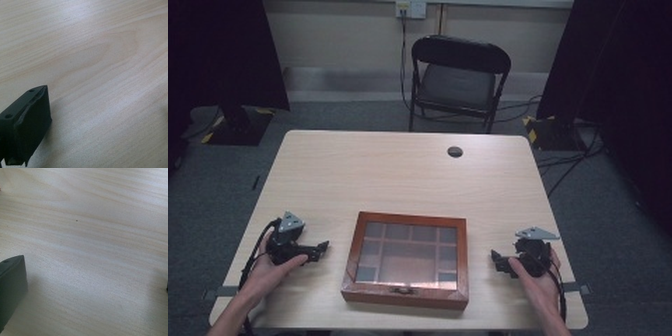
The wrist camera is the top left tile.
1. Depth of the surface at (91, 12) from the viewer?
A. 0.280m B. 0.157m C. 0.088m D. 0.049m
B. 0.157m
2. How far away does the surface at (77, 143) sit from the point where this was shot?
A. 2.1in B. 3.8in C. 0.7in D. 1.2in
B. 3.8in
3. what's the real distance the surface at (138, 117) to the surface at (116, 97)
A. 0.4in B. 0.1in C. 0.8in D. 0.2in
C. 0.8in
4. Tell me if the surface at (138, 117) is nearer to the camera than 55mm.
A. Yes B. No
B. No
